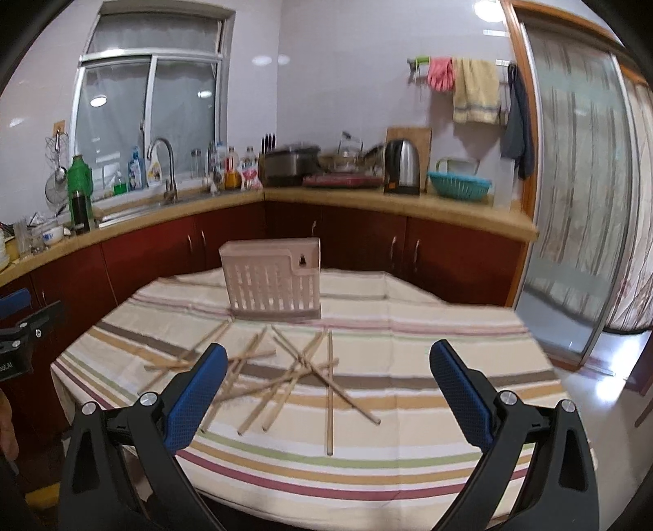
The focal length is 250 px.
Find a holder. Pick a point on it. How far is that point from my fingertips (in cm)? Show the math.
Where the fingertips would meet: at (329, 345), depth ≈ 12.9 cm
Holder: at (272, 280), depth ≈ 45.0 cm
Ahead = object depth - fingertip depth = 45.0 - 12.9 = 32.1 cm
Right of the fingertips ≈ -10.2 cm
Down from the fingertips ≈ -2.8 cm
Distance = √(ahead² + right² + down²) = √(32.1² + (-10.2)² + (-2.8)²) = 33.8 cm
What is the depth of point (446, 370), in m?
0.096
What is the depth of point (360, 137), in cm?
132.7
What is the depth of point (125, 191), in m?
1.009
